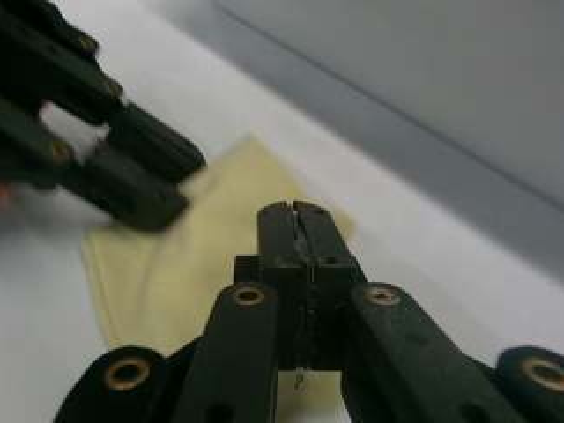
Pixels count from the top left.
From the viewpoint of this photo, the yellow cloth at pixel (175, 256) is 13.4 cm away.
Of pixel (187, 289) and pixel (429, 69), the more distant from the viewpoint is pixel (429, 69).
Of pixel (418, 318) and pixel (36, 48), the more distant from the viewpoint is pixel (36, 48).
Pixel (439, 57) appears at a camera distance of 14.4 cm.
